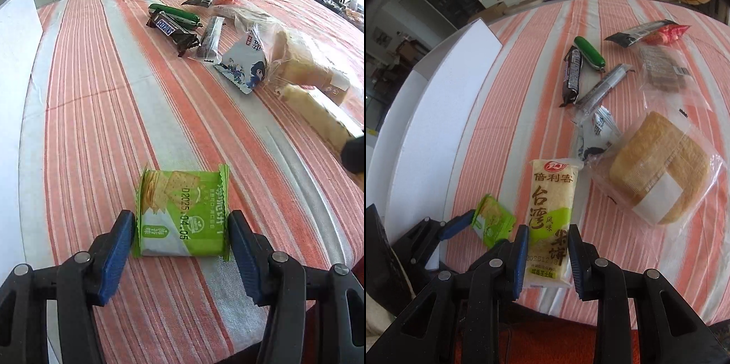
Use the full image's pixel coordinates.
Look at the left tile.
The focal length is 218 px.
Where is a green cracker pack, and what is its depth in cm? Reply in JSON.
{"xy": [183, 211], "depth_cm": 11.1}
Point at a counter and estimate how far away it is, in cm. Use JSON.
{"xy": [93, 114], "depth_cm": 17.0}
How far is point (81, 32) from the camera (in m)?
0.26
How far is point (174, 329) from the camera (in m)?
0.09
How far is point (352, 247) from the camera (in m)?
0.11
